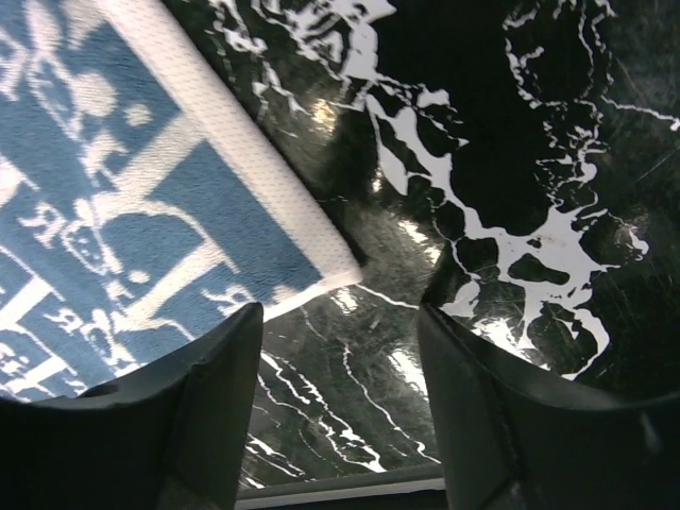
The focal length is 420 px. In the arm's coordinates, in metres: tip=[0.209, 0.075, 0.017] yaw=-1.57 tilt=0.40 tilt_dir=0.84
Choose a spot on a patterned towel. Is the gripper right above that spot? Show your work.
Patterned towel: at (154, 215)
Going straight down, the gripper lands at: (347, 296)
Gap right in the picture ≈ -0.075 m
Gap up in the picture ≈ 0.025 m
Picture right, in the arm's axes = (cos(yaw), sin(yaw)) = (cos(-1.57), sin(-1.57)) = (0.001, -1.000)
Picture up, in the arm's axes = (-sin(yaw), cos(yaw)) = (1.000, 0.001)
Move = gap right × picture right + gap up × picture up = -0.075 × (0.001, -1.000) + 0.025 × (1.000, 0.001) = (0.025, 0.075) m
Target = tip + move = (0.209, 0.075) + (0.025, 0.075) = (0.234, 0.150) m
Distance to move = √(0.025² + 0.075²) = 0.079 m
Lined up (within 0.02 m)? 0.079 ≥ 0.02, so no
